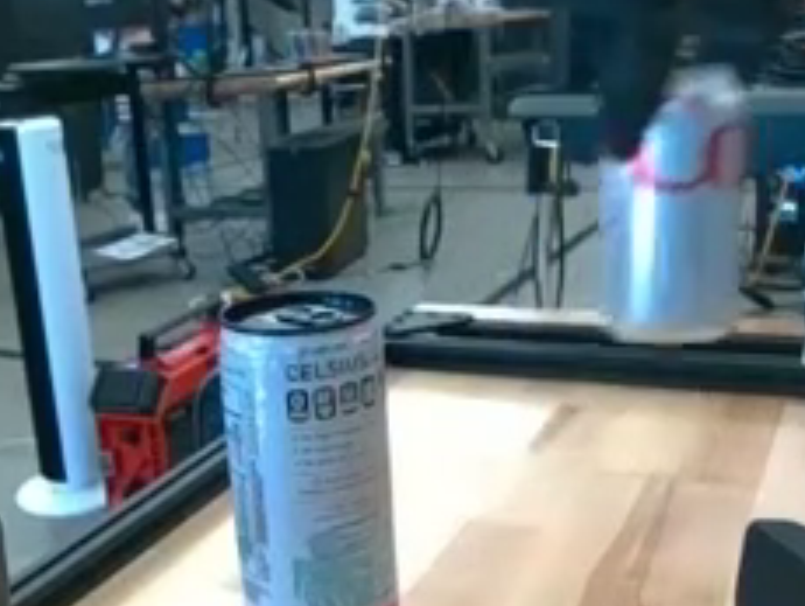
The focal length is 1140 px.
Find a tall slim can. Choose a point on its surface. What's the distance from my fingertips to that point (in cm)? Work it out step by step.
Where the fingertips would meet: pixel (377, 568), depth ≈ 11.0 cm
Tall slim can: pixel (309, 516), depth ≈ 38.9 cm
Forward = object depth - fingertip depth = 38.9 - 11.0 = 27.9 cm
Right of the fingertips ≈ 0.3 cm
Down from the fingertips ≈ 3.1 cm
Straight-line distance = sqrt(forward^2 + right^2 + down^2) = sqrt(27.9^2 + 0.3^2 + 3.1^2) = 28.1 cm
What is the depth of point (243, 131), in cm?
486.0
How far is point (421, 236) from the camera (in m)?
4.208
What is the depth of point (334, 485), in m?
0.386
